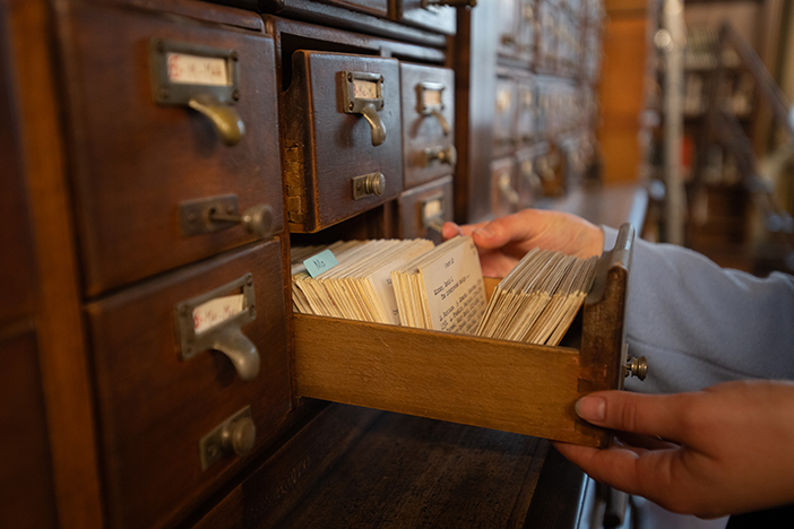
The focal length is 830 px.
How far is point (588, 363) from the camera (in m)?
0.68
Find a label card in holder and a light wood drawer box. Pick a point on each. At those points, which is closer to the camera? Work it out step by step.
Label card in holder: at (197, 69), depth: about 58.9 cm
Light wood drawer box: at (474, 367), depth: about 71.1 cm
Compare the depths: 58.9 < 71.1
Answer: label card in holder
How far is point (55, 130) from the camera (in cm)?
51.1
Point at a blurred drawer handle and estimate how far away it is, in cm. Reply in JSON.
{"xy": [199, 83], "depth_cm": 59.0}
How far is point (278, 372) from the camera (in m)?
0.74
